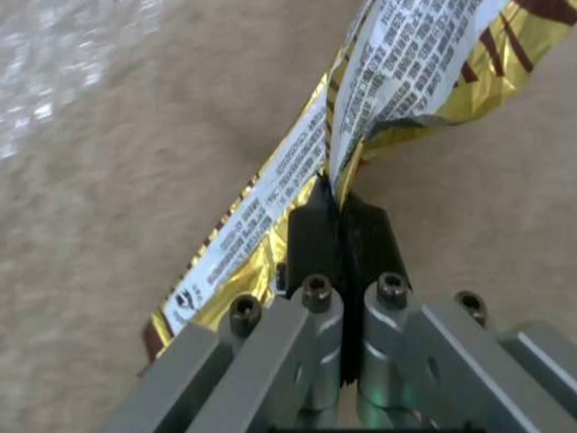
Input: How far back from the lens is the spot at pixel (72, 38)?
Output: Roughly 17.2cm from the viewpoint.
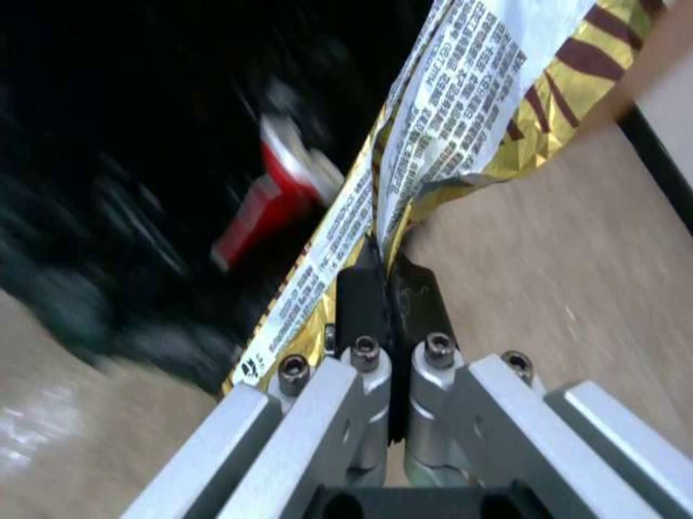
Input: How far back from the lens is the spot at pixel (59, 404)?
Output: Roughly 40.1cm from the viewpoint.
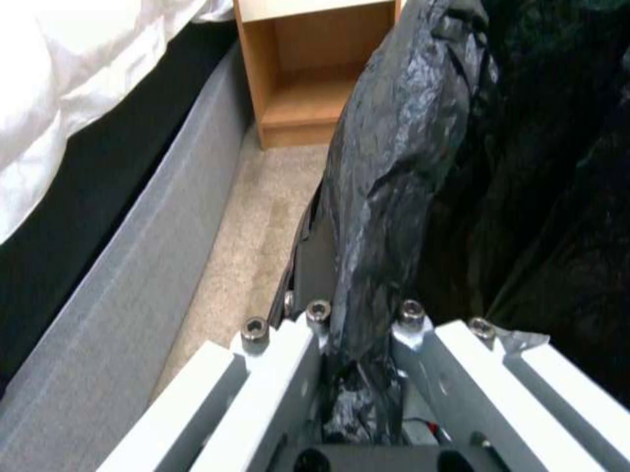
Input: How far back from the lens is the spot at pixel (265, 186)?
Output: Roughly 86.9cm from the viewpoint.
